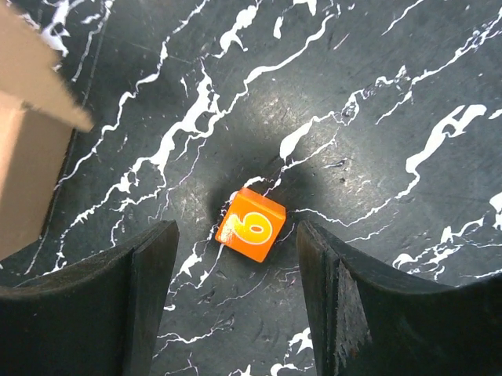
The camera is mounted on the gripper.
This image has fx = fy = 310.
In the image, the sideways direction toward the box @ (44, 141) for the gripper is left.
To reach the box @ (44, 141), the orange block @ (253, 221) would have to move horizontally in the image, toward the left.
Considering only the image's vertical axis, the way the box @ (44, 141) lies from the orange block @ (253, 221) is up.
